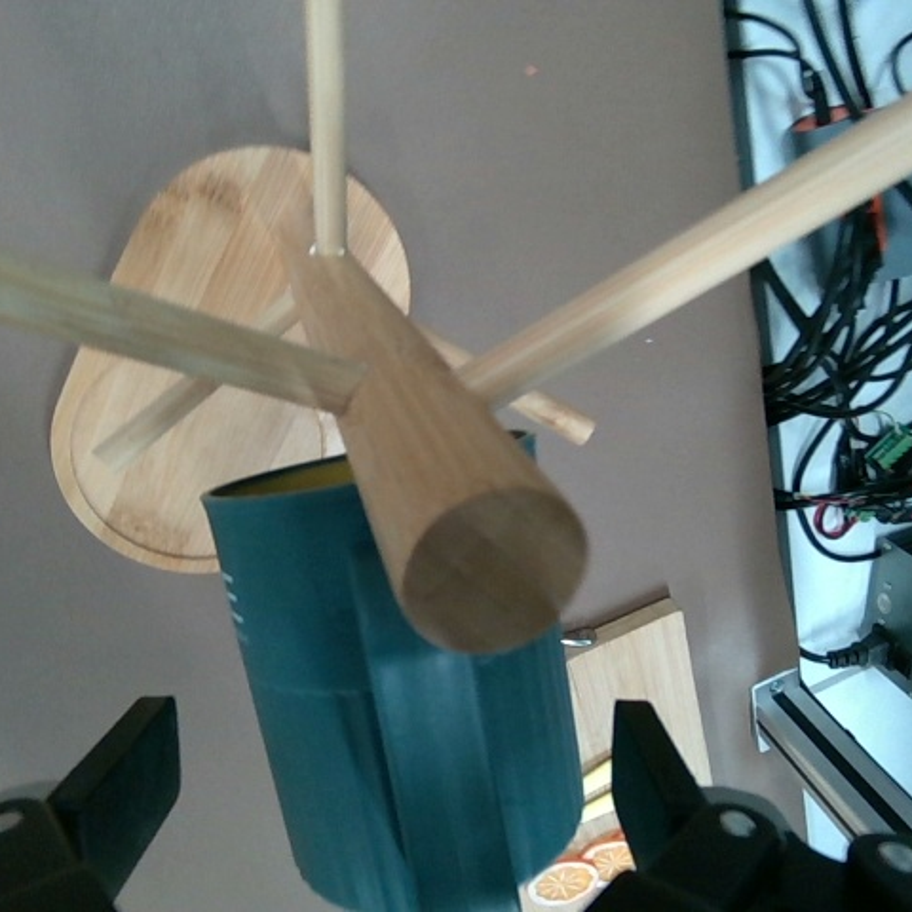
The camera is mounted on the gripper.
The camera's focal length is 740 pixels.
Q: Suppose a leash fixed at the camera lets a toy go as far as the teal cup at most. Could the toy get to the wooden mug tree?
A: Yes
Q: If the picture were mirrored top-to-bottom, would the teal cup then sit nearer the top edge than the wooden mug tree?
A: Yes
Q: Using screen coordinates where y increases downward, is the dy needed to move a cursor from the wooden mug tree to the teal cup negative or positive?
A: Positive
